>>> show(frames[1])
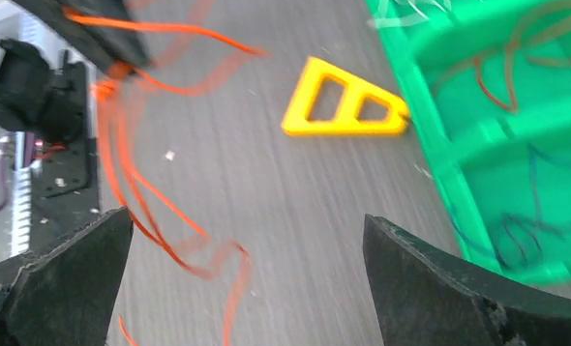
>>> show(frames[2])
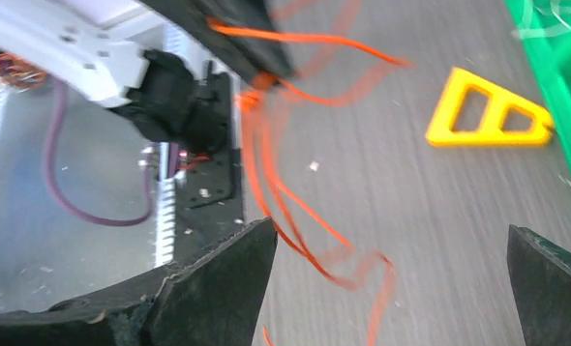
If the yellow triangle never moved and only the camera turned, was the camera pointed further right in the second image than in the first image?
no
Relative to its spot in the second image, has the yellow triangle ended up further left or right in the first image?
left
